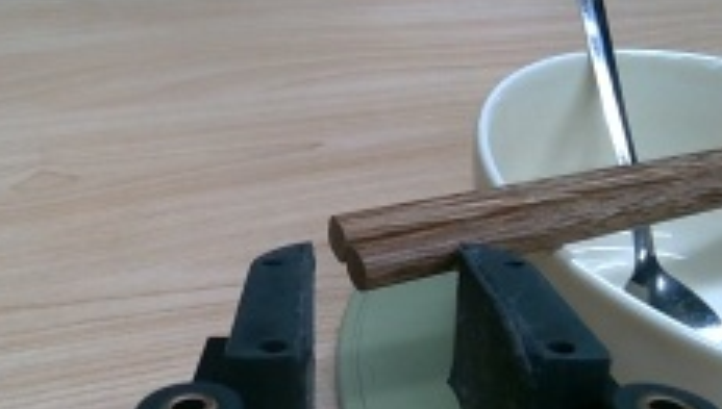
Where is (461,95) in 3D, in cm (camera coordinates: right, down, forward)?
(4.5, -4.9, 31.9)

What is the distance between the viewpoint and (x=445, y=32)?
37.4cm

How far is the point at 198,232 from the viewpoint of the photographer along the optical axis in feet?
0.722

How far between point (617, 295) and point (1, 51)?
29.1 cm

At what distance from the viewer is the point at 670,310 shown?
0.168 meters

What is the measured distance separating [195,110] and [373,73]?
0.295ft

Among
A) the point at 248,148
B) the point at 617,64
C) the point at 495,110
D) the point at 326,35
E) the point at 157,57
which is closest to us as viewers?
the point at 495,110

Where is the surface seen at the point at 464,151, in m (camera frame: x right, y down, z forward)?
(0.041, -0.021, 0.280)

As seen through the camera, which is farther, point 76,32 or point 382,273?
point 76,32

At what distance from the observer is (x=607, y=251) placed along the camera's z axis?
19.5 centimetres

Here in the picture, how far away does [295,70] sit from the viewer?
0.320 m

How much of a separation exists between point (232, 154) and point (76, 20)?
141 millimetres

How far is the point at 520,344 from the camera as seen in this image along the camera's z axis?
0.077 metres

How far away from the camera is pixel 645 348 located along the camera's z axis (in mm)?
113

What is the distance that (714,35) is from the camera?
0.411 meters

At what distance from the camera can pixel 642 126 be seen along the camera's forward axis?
20.0 cm

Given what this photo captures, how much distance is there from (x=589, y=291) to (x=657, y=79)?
0.104 meters

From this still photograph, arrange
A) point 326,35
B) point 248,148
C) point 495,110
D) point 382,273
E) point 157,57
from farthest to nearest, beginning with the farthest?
point 326,35
point 157,57
point 248,148
point 495,110
point 382,273

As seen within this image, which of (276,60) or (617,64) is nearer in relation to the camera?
(617,64)

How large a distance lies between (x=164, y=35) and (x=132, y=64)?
0.033 meters

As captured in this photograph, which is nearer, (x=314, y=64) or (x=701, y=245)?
(x=701, y=245)

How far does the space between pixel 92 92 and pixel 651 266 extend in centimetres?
22.5

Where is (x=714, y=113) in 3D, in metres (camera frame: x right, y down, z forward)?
(0.098, -0.025, 0.198)
